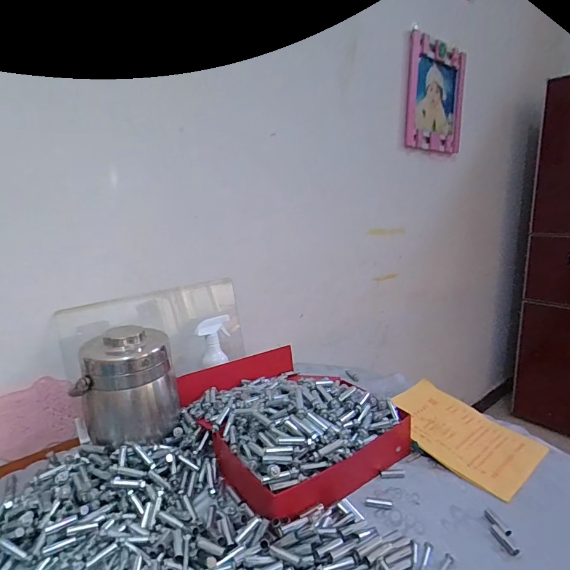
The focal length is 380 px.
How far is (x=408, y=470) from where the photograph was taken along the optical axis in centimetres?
64.4

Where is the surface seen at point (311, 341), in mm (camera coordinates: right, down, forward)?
(82, 176, 1193)

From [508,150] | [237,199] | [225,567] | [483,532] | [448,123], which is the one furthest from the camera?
[508,150]

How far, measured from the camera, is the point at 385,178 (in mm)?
1327

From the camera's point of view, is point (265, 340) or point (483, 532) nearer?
point (483, 532)

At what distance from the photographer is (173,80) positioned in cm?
78.7

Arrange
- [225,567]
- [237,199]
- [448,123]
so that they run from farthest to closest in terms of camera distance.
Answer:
[448,123] → [237,199] → [225,567]

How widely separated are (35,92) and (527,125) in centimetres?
188.1

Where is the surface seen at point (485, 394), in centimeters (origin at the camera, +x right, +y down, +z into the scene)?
(108.7, 59.3, 207.2)

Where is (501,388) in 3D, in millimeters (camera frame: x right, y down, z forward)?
(1156, 554, 2042)

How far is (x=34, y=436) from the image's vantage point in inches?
29.23

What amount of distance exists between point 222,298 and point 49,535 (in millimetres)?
551

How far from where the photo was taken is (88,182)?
747mm

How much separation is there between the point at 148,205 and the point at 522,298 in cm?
195.6

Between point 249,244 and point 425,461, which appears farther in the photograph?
point 249,244

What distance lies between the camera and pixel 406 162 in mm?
1367

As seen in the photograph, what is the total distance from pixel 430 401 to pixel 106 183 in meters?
0.806

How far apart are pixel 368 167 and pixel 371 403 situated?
84.6 cm

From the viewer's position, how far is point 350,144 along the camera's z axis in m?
1.194

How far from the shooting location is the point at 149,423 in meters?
0.677

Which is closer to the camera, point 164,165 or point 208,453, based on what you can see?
point 208,453

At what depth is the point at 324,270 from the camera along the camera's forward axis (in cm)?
121.7

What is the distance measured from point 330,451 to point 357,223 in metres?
0.849
